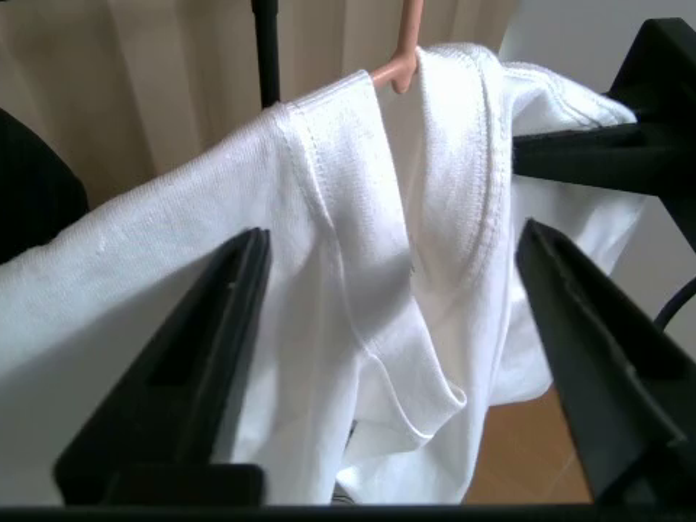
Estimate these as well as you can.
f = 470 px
Could you estimate how far the spot at 679,60 is from the camera?
Options: 0.370 metres | 0.184 metres | 0.747 metres | 1.507 metres

0.184 metres

Compute the depth of the spot at 61,45 in camera coordinates.
Options: 0.318 metres | 1.094 metres | 0.590 metres

0.590 metres

Estimate the distance from the camera to the spot at 312,50.
Options: 0.205 metres | 0.803 metres | 0.104 metres | 0.406 metres

0.803 metres

